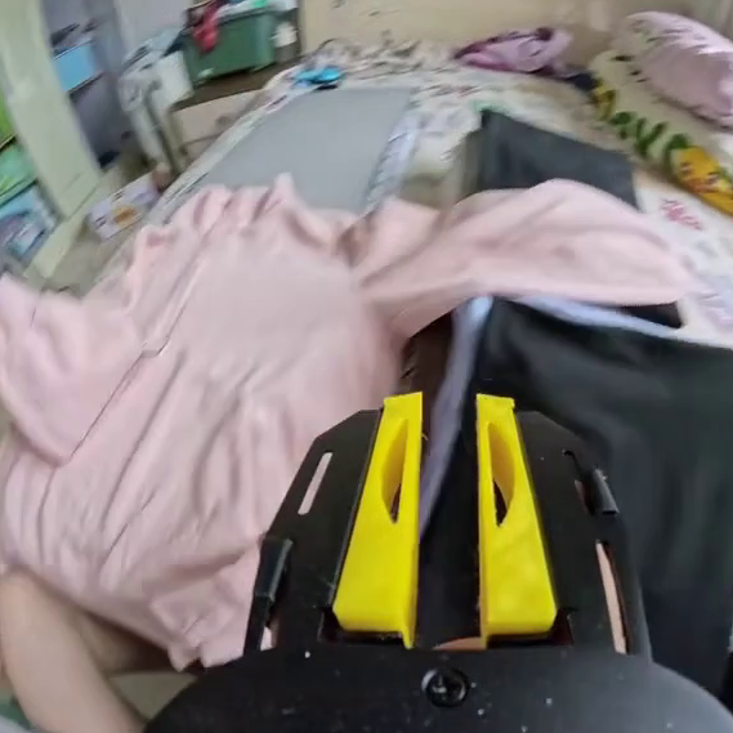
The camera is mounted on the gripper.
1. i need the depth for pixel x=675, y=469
Approximately 0.204m.
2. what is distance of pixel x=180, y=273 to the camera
0.630m.
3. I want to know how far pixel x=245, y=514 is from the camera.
Close to 0.351m.
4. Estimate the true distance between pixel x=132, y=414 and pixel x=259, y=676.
About 0.519m.
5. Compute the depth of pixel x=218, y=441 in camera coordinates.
0.405m.
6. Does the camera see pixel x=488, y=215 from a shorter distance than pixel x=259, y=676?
no
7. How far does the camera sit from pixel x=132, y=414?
Looks like 0.461m.
